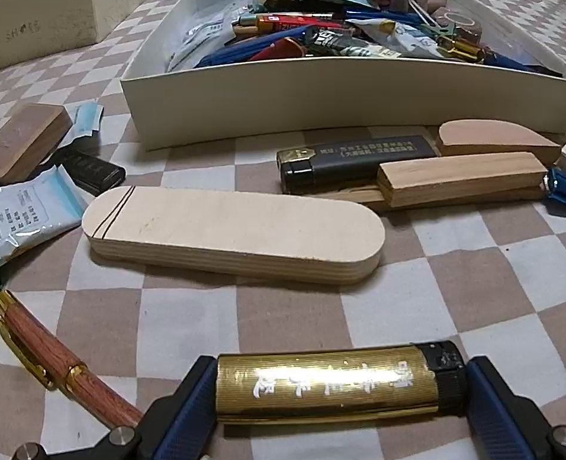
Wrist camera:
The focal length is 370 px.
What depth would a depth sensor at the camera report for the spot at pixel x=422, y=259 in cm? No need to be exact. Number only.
14
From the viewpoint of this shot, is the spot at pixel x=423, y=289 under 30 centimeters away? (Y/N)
Y
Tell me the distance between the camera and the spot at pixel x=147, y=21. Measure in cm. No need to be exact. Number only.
42
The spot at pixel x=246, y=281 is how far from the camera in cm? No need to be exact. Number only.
14
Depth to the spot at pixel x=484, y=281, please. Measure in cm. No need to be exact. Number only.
13
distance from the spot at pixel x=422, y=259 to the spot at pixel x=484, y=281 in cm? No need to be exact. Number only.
3
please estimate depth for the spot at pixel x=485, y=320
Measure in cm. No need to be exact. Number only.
12
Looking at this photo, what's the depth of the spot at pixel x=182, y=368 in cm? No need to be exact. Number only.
12
